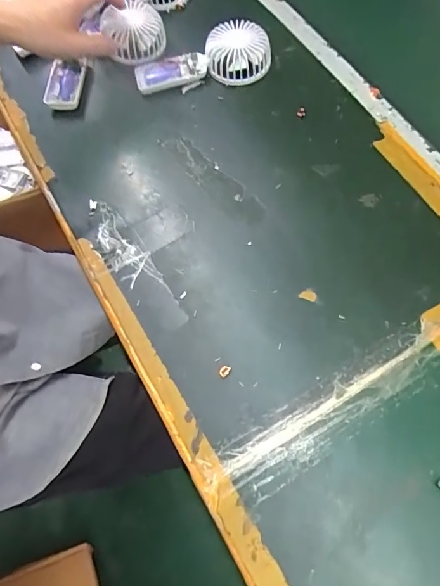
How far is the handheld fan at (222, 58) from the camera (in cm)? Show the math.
Edges: (134, 68), (271, 51)
Physical size ≈ 18.0 cm
Size in the image = sqrt((271 - 134)^2 + (68 - 51)^2) = 138 px
Focal length ≈ 420 px
Distance from the camera = focal length * physical size / size in the image = 420 * 18.0 / 138 = 54.8 cm
